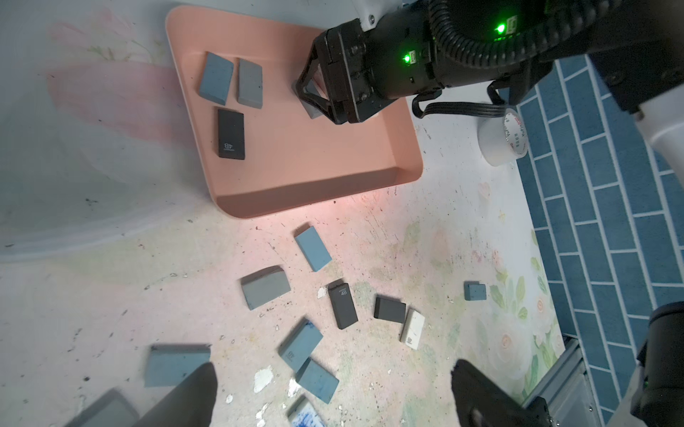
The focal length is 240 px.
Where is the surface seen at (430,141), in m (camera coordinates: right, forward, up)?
(0.165, 0.411, 0.141)

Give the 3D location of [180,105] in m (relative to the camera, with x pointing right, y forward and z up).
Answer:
(-0.151, 0.235, 0.114)

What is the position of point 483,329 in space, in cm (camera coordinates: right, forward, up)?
(25.8, 41.2, -16.2)

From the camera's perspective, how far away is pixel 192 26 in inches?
9.02

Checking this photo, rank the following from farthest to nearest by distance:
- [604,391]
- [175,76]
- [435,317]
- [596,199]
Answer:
[604,391] > [596,199] > [435,317] > [175,76]

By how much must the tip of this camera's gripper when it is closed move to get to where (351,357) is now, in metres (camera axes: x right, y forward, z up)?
(0.021, 0.193, -0.094)

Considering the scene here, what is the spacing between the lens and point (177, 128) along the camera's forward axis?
231 mm

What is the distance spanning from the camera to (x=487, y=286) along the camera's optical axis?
0.434 m

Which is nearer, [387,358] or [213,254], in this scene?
[213,254]

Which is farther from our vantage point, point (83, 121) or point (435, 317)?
point (435, 317)

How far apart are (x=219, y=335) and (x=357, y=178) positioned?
0.761 feet

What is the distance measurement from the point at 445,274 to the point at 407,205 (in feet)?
0.412

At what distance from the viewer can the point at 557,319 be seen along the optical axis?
60.0 centimetres

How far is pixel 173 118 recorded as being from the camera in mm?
231

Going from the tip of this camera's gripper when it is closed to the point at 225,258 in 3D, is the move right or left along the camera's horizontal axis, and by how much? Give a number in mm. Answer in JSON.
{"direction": "left", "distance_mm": 107}

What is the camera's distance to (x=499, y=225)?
1.578 feet

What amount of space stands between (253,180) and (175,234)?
8.8 centimetres

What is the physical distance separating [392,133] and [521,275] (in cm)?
40.2

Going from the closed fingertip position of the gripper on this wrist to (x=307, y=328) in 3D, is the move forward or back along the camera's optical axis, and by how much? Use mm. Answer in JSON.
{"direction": "forward", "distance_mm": 163}

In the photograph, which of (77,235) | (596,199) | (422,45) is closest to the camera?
(422,45)

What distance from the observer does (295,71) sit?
29.8cm

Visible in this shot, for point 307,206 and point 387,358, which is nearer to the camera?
point 307,206

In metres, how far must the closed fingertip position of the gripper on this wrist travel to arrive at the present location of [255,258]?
0.176

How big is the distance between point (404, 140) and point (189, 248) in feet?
0.975

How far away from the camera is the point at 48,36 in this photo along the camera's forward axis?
196mm

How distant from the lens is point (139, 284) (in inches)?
7.97

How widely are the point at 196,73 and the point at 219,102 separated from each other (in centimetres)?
3.4
